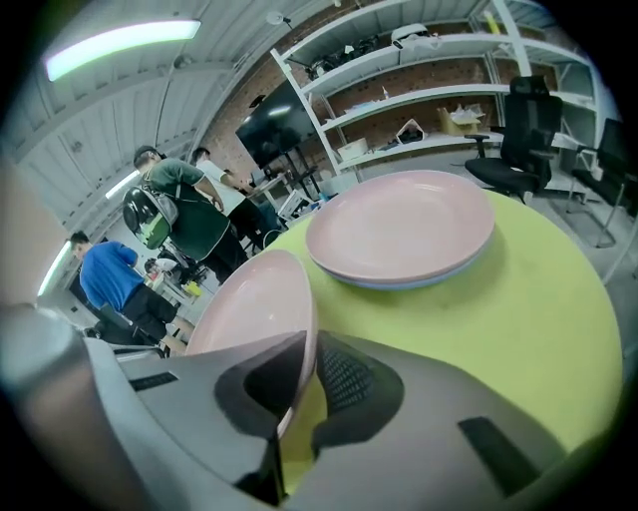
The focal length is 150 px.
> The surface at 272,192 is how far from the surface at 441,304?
3.03 metres.
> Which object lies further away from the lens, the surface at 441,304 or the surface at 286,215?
The surface at 286,215.
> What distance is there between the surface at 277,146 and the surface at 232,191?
0.88 metres.
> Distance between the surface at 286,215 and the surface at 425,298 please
1.26 metres.
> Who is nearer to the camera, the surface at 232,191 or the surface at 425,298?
The surface at 425,298.
